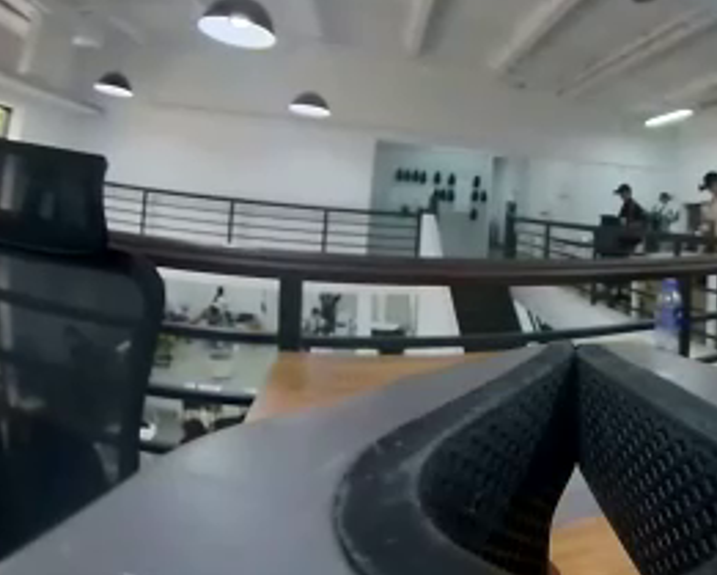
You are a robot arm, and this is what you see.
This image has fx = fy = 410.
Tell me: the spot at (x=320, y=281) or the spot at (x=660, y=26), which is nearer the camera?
The spot at (x=320, y=281).

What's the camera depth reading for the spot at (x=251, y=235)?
6.85 m.

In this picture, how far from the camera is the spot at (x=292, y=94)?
6.21 m.

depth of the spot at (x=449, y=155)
6.24 m.

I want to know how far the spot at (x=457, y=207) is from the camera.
6.39 m.

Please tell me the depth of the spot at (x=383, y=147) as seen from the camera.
6.30 m.

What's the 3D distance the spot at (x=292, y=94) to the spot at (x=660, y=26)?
5.40 m.

